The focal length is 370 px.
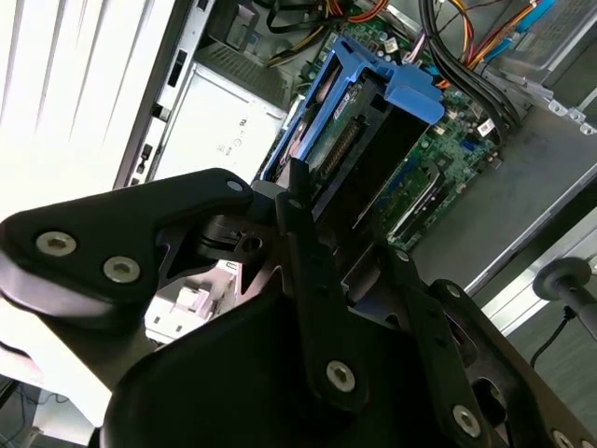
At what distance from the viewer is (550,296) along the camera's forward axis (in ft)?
1.86

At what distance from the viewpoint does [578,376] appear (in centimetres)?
203.2

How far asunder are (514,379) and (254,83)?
27.6 cm

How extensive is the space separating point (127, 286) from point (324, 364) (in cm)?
3.8

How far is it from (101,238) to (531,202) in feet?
1.28

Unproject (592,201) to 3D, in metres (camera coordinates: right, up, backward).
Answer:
(0.244, 0.017, -0.302)

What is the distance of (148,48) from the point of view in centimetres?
24.9

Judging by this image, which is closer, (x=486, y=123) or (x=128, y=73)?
(x=486, y=123)

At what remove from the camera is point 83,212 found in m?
0.08

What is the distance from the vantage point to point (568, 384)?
2066 millimetres

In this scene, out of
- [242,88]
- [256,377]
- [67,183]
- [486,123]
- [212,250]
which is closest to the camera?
[256,377]

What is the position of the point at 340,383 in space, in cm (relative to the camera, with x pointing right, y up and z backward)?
(0.7, -2.8, -6.4)

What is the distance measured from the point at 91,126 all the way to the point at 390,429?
49.8 cm

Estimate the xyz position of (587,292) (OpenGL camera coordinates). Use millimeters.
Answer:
(414, -101, -521)

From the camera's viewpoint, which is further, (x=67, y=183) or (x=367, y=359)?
(x=67, y=183)

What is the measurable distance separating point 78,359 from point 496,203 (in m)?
0.43

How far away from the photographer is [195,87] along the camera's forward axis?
0.904ft

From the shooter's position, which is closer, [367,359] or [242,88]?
[367,359]

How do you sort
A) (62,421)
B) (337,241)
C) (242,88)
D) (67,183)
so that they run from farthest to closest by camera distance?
(62,421) → (67,183) → (242,88) → (337,241)

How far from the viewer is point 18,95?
17.12 inches

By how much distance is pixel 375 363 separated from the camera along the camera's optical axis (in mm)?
78

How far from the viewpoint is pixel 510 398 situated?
0.09m

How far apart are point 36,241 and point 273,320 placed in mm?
47
